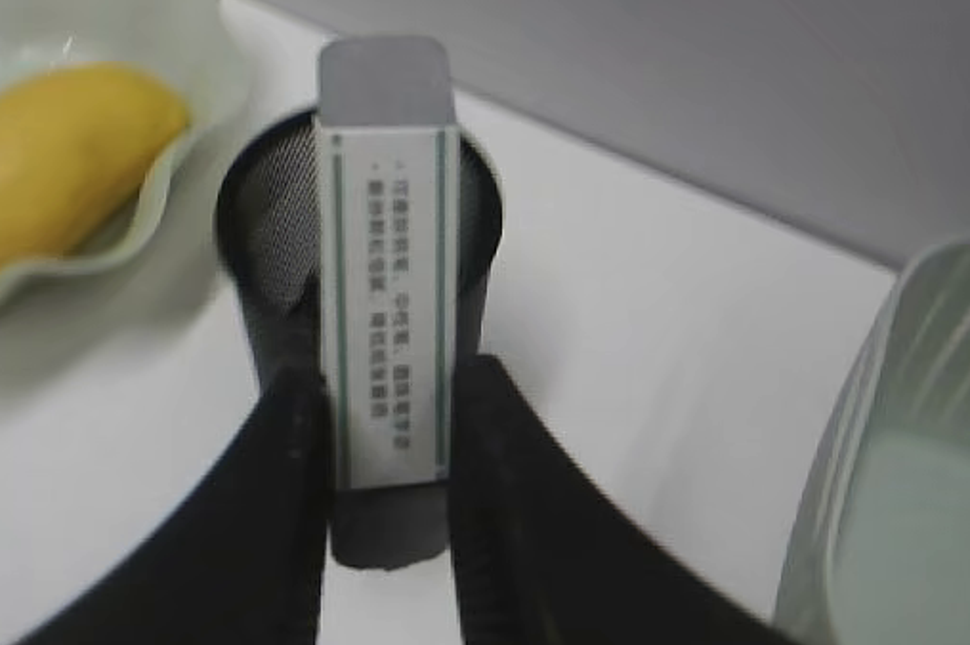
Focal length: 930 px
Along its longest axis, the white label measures 4 cm.
